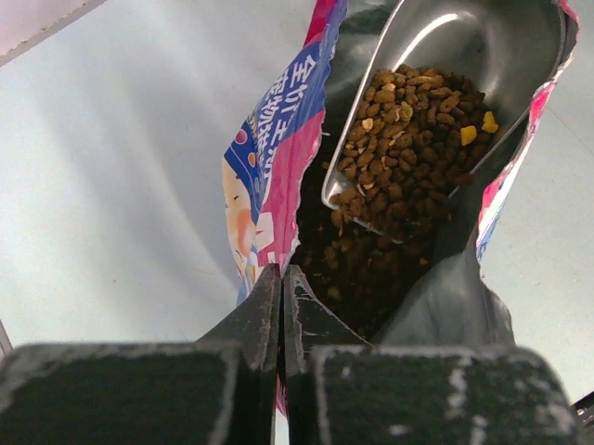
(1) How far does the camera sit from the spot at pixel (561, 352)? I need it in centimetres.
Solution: 40.8 cm
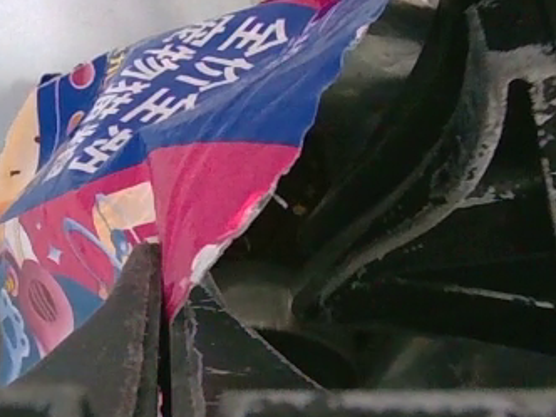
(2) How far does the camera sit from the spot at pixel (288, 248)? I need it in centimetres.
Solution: 24.7 cm
